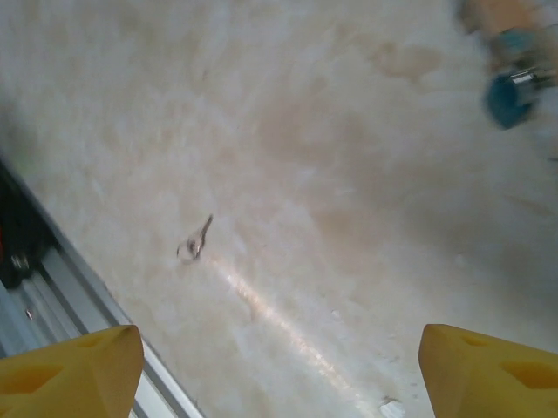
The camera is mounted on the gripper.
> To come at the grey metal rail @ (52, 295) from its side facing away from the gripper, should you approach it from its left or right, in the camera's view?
left
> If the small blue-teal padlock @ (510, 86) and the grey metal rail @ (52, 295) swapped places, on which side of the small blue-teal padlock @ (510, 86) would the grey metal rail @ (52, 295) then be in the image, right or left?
right
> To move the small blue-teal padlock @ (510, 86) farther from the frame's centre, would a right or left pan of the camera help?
left
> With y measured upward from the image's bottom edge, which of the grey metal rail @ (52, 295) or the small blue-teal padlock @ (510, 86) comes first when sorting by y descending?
the small blue-teal padlock
